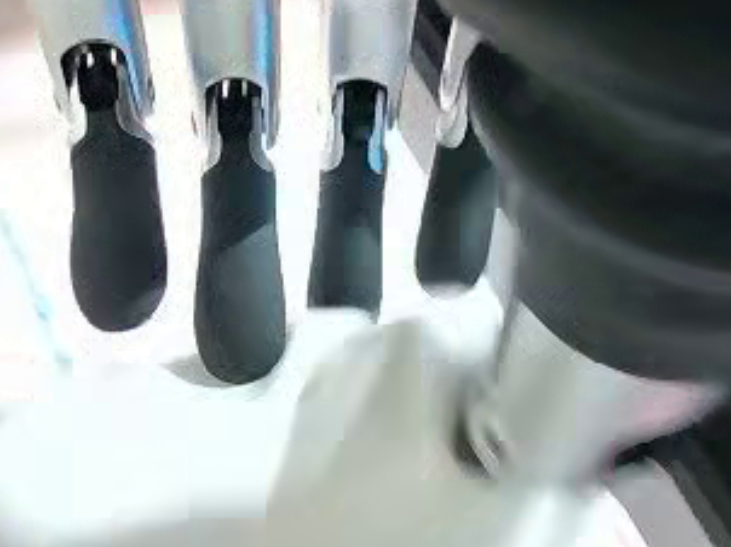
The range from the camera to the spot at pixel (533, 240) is 84mm.
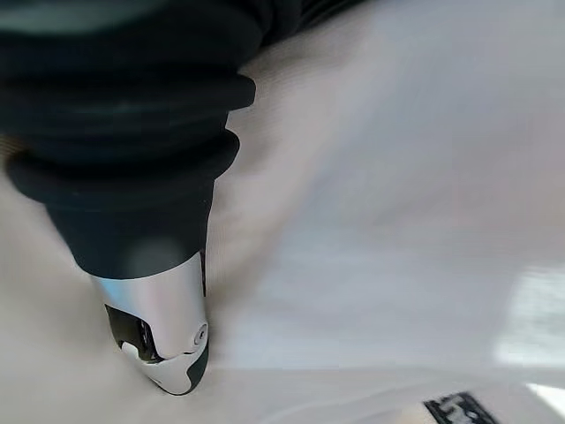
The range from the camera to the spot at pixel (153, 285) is 85mm.
